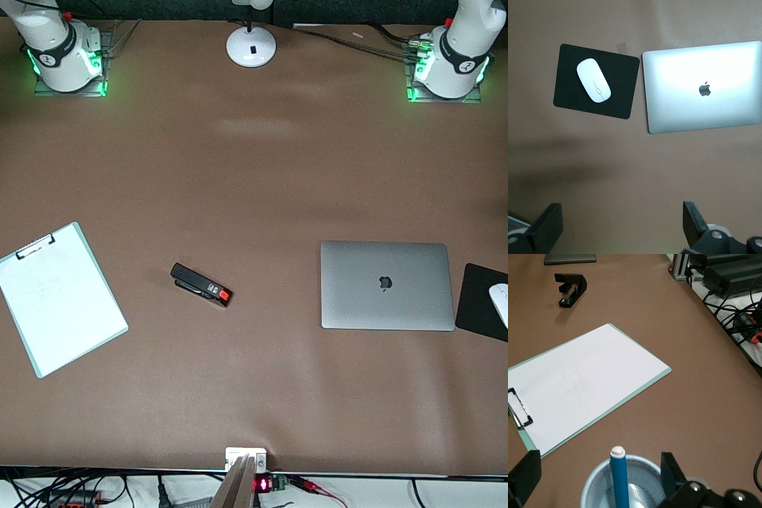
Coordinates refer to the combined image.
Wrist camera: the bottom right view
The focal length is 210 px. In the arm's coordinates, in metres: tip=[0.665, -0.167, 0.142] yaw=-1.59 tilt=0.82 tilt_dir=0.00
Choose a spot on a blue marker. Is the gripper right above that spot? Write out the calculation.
Blue marker: at (618, 479)
Spot straight below the gripper: (607, 483)
Offset right in the picture ≈ 0.012 m
Offset up in the picture ≈ -0.005 m
Picture right, in the arm's axes = (cos(yaw), sin(yaw)) = (cos(-1.59), sin(-1.59)) = (-0.019, -1.000)
Picture up, in the arm's axes = (-sin(yaw), cos(yaw)) = (1.000, -0.019)
Move = offset right × picture right + offset up × picture up = 0.012 × (-0.019, -1.000) + (-0.005) × (1.000, -0.019) = (-0.005, -0.012) m
Target = tip + move = (0.665, -0.167) + (-0.005, -0.012) = (0.660, -0.179) m
Length of the move = √((-0.005)² + (-0.012)²) = 0.013 m
Lined up (within 0.02 m)? 0.013 < 0.02, so yes
